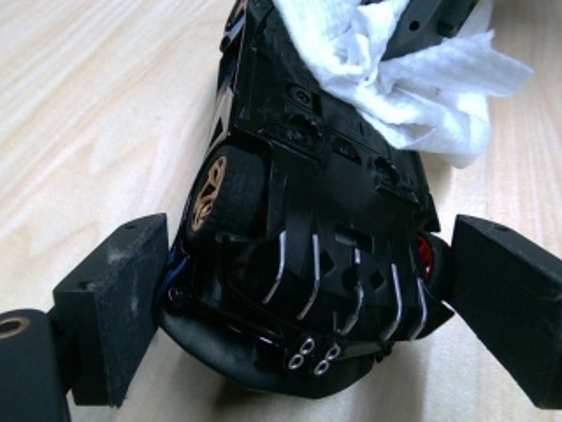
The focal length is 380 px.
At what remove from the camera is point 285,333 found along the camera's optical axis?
0.248 feet

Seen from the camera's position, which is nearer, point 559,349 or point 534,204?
point 559,349

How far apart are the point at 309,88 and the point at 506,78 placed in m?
0.060

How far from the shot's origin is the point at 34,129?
0.152 meters

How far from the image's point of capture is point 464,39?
0.110 metres

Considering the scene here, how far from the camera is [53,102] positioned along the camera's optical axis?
0.160 meters

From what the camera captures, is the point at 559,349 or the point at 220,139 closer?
the point at 559,349

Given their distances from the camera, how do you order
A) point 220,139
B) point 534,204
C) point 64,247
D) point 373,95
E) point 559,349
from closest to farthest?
point 559,349 < point 220,139 < point 373,95 < point 64,247 < point 534,204

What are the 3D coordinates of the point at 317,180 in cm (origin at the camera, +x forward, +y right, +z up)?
(8.2, 0.8, 0.7)

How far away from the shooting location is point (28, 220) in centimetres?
13.0

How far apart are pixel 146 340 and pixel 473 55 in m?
0.113

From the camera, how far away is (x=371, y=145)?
3.86 inches

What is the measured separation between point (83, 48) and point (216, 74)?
67mm

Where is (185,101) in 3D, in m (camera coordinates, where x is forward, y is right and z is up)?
(0.165, -0.042, 0.048)

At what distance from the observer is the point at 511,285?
72 millimetres

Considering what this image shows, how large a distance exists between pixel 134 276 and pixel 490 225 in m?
0.075

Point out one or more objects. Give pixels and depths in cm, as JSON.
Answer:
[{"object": "black toy car", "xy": [317, 218], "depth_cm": 7.6}]

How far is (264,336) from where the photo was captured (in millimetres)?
77
